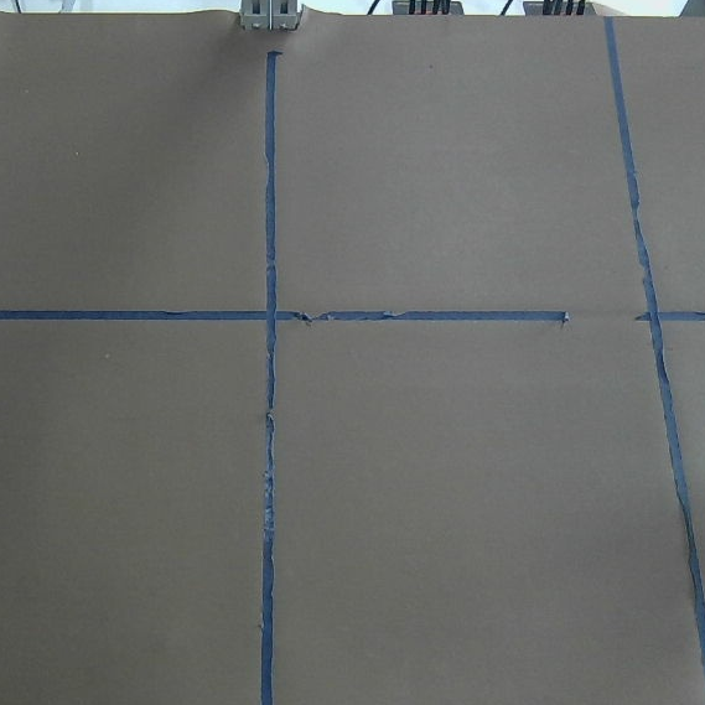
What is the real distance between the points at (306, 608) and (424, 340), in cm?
30.1
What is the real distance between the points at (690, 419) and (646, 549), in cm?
14.5
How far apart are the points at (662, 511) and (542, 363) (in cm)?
18.5
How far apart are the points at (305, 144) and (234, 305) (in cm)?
22.1
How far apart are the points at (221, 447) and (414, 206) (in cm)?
34.8
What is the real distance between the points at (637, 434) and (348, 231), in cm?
36.7
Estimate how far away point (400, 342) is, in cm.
88.9
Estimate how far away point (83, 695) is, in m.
0.764
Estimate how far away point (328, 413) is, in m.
0.861
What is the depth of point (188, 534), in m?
0.816
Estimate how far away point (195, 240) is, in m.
0.932
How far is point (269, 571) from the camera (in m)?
0.802
